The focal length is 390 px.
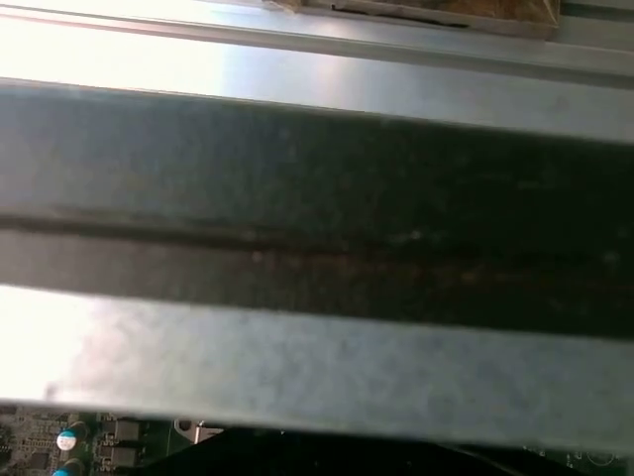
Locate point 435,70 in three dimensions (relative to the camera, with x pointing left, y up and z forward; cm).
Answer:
(-6.5, 9.2, 20.9)

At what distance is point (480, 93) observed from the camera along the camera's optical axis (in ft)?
0.683

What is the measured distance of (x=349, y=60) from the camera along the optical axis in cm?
20.9

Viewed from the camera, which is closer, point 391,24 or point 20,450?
point 20,450

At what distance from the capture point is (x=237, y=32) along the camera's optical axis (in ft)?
0.685

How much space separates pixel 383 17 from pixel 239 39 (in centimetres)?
7.9

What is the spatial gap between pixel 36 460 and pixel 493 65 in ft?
0.935

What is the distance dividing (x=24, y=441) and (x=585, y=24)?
1.123 ft

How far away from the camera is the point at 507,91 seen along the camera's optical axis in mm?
209

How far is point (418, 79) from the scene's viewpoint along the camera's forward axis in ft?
0.683

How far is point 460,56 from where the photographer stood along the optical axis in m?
0.210

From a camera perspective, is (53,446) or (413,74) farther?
(413,74)

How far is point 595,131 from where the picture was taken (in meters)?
0.208

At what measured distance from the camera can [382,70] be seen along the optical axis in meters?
0.208

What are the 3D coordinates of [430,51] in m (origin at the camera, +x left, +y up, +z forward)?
(-0.062, 0.103, 0.210)

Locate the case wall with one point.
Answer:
(317, 198)

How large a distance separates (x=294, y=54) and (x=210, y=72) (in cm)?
4.6
